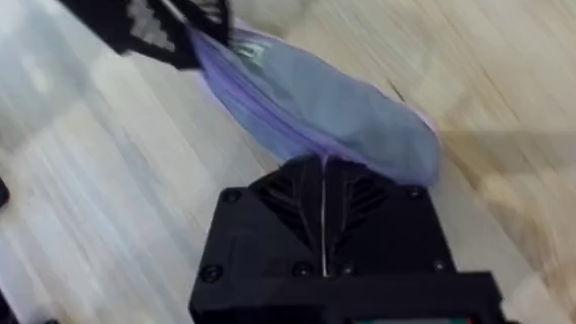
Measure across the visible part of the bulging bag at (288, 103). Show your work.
Actual span ≈ 17.6 cm
Opposite edges: (199, 57), (434, 179)
Apparent span = sqrt((434 - 199)^2 + (179 - 57)^2) = 265 px
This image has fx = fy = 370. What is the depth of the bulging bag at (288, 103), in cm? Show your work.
Distance from the camera = focal length * actual span / apparent span = 370 * 17.6 / 265 = 24.6 cm
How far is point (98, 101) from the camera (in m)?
0.37
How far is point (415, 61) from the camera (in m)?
0.31
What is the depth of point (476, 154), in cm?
30.4
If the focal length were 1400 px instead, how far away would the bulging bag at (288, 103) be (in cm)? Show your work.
Distance from the camera = focal length * actual span / apparent span = 1400 * 17.6 / 265 = 93.0 cm
